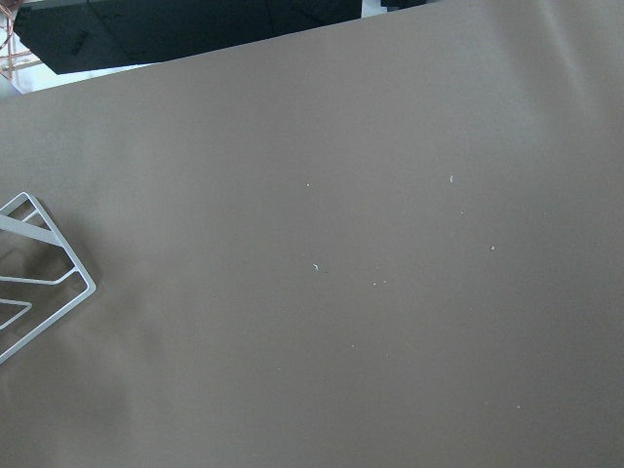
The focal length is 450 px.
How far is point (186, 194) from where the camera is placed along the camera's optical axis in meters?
0.478

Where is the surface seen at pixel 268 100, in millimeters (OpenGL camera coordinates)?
(-48, 148, -494)

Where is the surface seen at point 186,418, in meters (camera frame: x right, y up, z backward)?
(-0.120, -0.174, -0.433)

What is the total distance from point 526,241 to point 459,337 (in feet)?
0.386

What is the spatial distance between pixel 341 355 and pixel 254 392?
0.090 m

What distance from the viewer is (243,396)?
43.5 centimetres

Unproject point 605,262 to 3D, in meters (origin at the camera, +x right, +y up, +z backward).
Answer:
(0.286, -0.025, -0.441)

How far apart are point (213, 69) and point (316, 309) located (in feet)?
0.944

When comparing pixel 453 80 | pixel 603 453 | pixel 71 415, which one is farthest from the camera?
pixel 453 80

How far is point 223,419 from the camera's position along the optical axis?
0.431m

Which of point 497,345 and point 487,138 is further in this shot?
point 487,138

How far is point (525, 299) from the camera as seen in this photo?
1.438 feet

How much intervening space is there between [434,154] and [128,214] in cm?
32.6

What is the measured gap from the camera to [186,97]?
49.9cm

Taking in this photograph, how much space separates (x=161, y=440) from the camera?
43.1cm

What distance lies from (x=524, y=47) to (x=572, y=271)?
246 millimetres

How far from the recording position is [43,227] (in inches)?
18.61

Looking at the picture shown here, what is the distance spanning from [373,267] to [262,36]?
0.309 meters

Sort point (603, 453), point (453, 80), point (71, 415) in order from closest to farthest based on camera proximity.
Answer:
point (603, 453)
point (71, 415)
point (453, 80)

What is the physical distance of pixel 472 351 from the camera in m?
0.432

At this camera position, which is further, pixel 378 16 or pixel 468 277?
pixel 378 16

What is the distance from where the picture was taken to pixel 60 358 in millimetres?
451

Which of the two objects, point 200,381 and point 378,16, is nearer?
point 200,381
